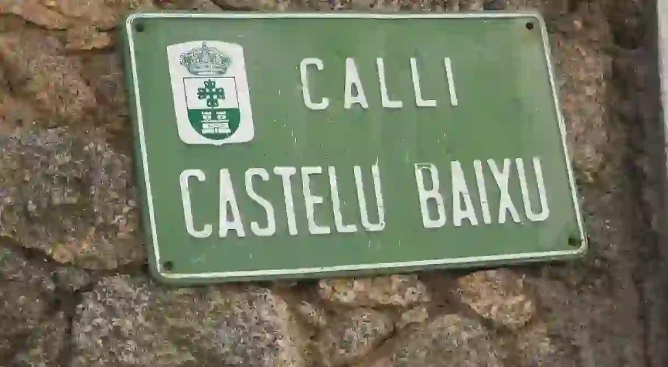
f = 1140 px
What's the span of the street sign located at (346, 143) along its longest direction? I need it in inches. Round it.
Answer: 17 in
